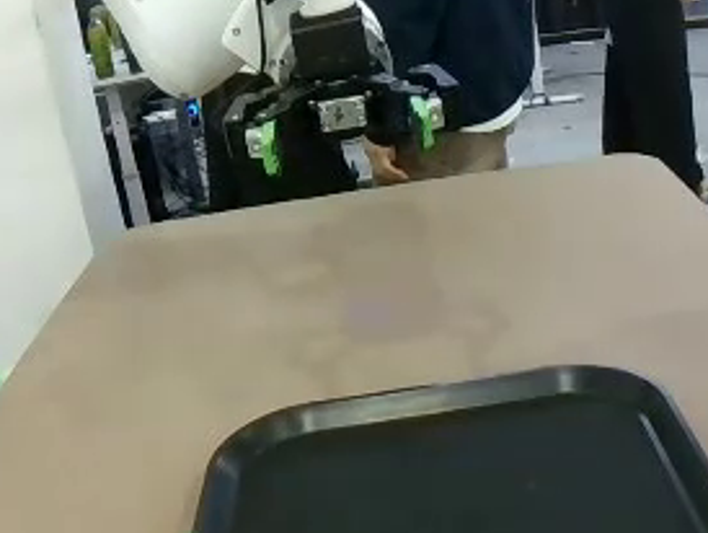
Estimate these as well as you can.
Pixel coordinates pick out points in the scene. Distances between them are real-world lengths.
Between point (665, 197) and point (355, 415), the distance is 16.5 inches.
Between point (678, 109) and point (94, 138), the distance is 72.3 inches.
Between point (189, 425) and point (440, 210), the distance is 14.6 inches.
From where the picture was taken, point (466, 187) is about 36.2 inches away.
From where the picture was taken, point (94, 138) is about 74.3 inches away.
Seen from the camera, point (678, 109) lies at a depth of 110.2 inches.
